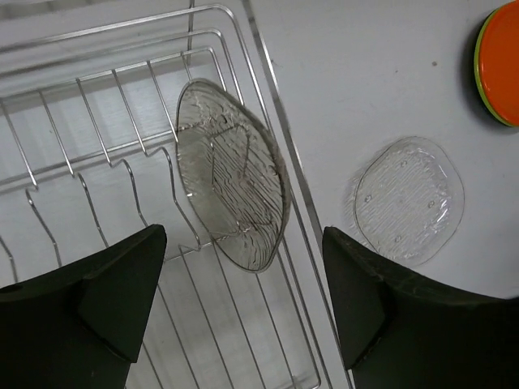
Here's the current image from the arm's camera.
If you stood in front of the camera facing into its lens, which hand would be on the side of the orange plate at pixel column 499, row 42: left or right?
left

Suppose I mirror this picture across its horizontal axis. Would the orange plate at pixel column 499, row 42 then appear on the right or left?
right

